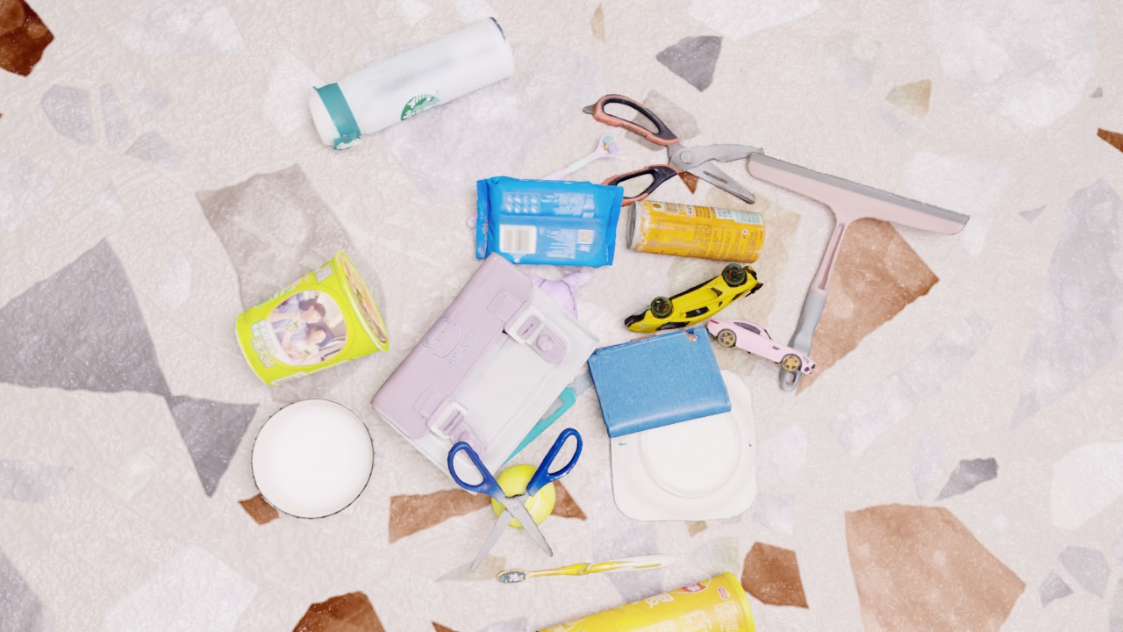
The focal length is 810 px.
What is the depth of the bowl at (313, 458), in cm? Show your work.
Edge pixels: (251, 458), (373, 458)
Actual span across the view ≈ 12.2 cm
Span in the image = 373 - 251 = 122 px
Distance = focal length · actual span / span in the image = 810 · 12.2 / 122 = 81.0 cm
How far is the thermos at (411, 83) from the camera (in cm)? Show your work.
Edge pixels: (314, 125), (509, 44)
Actual span across the view ≈ 22.9 cm
Span in the image = √((509 - 314)² + (125 - 44)²) = 211 px
Distance = focal length · actual span / span in the image = 810 · 22.9 / 211 = 87.9 cm
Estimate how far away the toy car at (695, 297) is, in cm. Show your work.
Edge pixels: (628, 330), (756, 272)
Actual span across the view ≈ 15.2 cm
Span in the image = √((756 - 628)² + (330 - 272)²) = 141 px
Distance = focal length · actual span / span in the image = 810 · 15.2 / 141 = 87.3 cm
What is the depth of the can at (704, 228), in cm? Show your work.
Edge pixels: (628, 223), (764, 238)
Actual span across the view ≈ 15.2 cm
Span in the image = √((764 - 628)² + (238 - 223)²) = 137 px
Distance = focal length · actual span / span in the image = 810 · 15.2 / 137 = 89.9 cm
